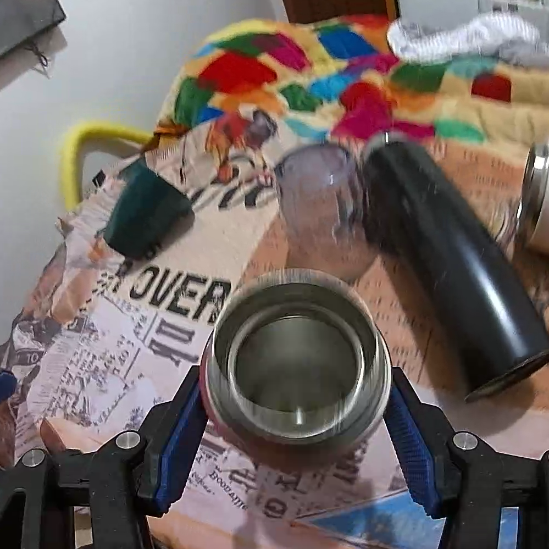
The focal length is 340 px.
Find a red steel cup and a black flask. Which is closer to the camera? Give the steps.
Red steel cup: pixel (298, 361), depth ≈ 9.6 cm
Black flask: pixel (456, 266), depth ≈ 17.4 cm
Compare the depths: 9.6 < 17.4
Closer: red steel cup
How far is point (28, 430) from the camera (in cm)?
31.4
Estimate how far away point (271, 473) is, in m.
0.194
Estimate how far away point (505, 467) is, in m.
0.063
